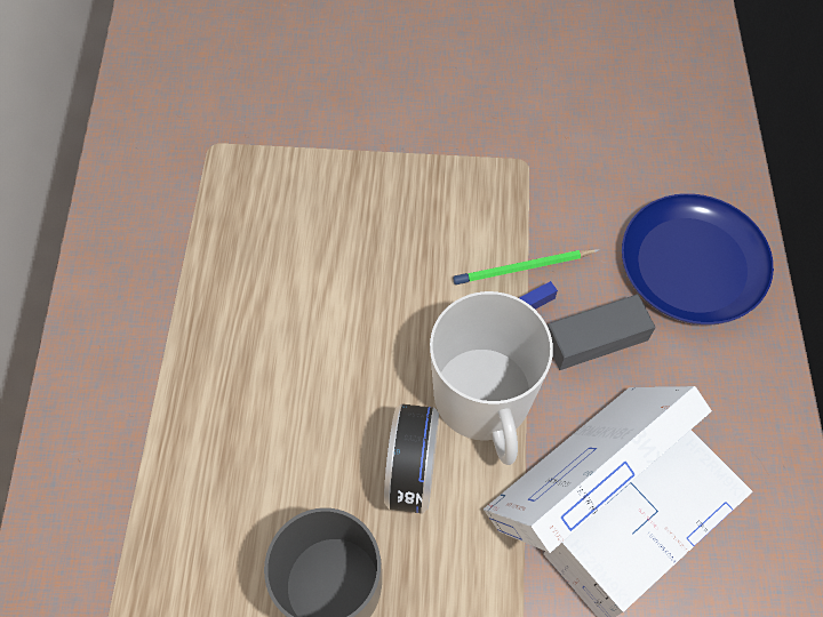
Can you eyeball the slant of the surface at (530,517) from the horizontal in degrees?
64 deg
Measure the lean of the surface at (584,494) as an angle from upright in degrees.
64 deg
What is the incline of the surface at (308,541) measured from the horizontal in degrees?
86 deg
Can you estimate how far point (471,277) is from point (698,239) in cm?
22.6 cm
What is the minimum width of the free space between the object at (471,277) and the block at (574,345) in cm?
6.2 cm
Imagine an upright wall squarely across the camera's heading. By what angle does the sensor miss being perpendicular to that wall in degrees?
26 deg
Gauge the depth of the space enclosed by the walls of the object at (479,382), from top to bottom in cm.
10.1 cm
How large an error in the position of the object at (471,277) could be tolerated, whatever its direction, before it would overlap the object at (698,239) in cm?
2.1 cm
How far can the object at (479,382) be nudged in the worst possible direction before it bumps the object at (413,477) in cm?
0.8 cm
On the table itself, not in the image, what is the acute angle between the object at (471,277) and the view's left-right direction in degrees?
13 deg
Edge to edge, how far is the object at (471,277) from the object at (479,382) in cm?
6.6 cm
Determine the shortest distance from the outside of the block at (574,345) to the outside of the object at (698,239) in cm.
0.8 cm
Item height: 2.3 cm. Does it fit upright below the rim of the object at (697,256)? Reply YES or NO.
NO
